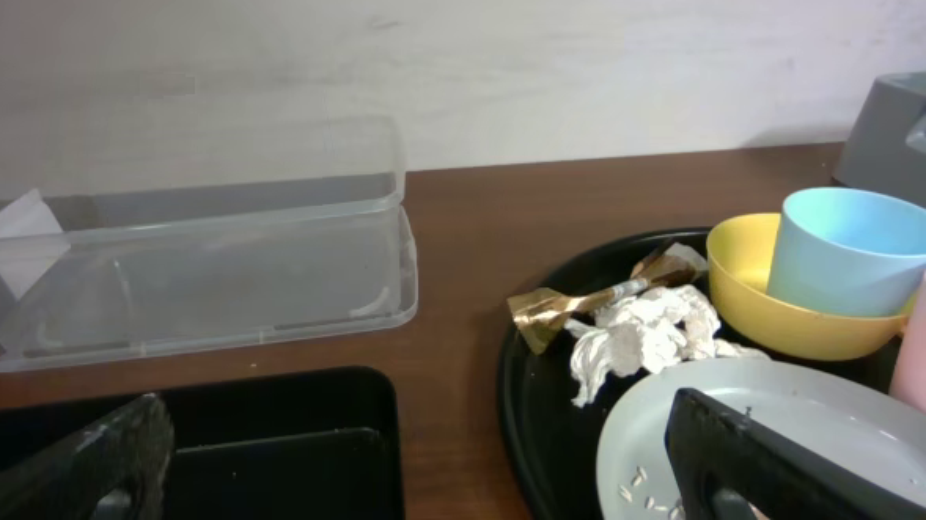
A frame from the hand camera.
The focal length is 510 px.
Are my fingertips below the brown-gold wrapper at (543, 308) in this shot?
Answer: Yes.
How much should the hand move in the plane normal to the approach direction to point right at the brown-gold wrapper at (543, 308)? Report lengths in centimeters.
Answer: Go 7.7 centimeters right and 11.3 centimeters down.
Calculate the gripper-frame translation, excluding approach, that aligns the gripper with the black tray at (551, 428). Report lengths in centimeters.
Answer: Correction is 7.2 centimeters right and 15.0 centimeters down.
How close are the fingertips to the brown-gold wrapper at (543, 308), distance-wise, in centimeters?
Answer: Distance is 24.7 centimeters.
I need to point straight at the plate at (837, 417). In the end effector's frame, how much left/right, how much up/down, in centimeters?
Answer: You'd move 22.2 centimeters right and 13.3 centimeters down.
